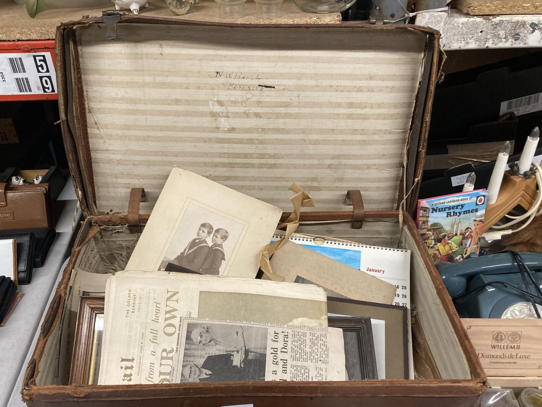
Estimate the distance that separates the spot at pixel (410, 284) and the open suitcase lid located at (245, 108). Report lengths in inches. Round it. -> 15
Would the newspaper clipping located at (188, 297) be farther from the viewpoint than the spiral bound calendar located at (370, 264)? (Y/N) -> N
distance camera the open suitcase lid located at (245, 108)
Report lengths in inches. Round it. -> 34
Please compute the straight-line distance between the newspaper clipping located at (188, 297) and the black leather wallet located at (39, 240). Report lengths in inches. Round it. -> 14
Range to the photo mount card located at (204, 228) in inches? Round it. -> 36
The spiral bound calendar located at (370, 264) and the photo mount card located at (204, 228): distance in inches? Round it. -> 10
